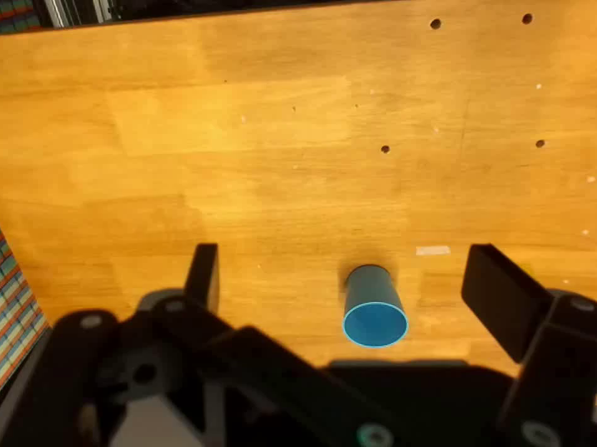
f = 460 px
How far away from the viewer does the spot at pixel 481,42 sit in millimetres? Just the number. 451
How far away from the viewer does the spot at pixel 370,188 sit in millimetres? Just the number. 538
How far away from the viewer does the spot at pixel 38,315 sit in millimetres? Just the number. 814
